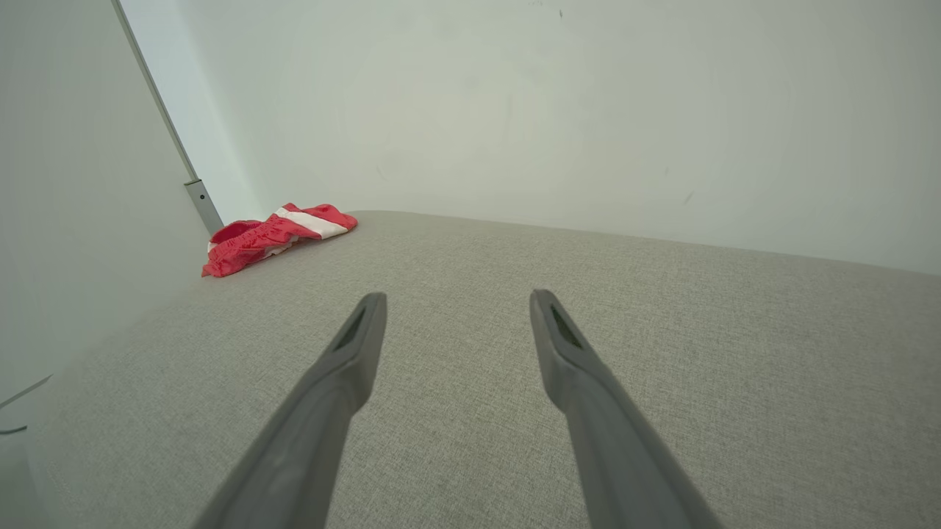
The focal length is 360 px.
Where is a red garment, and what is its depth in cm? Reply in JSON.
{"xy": [246, 241], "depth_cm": 46.4}
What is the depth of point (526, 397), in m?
0.220
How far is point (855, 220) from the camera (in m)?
0.412
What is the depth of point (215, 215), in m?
1.044
